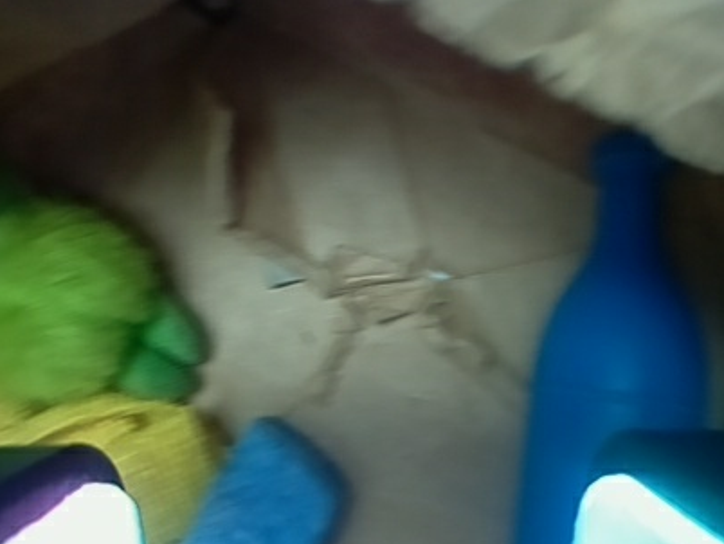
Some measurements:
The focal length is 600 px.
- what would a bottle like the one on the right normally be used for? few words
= Holding liquids
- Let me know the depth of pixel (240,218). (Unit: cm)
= 15.7
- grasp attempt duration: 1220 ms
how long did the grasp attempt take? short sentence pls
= The grasp attempt took 1220 ms.
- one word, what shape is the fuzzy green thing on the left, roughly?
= Round
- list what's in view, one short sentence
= There's a blue bottle, a fuzzy green object, a yellow object, a blue block-like object and something white and fluffy on a creased cardboard-like surface, with gripper tips at the bottom corners.
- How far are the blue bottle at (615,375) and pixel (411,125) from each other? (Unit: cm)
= 7.9
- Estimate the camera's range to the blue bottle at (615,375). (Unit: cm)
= 11.6
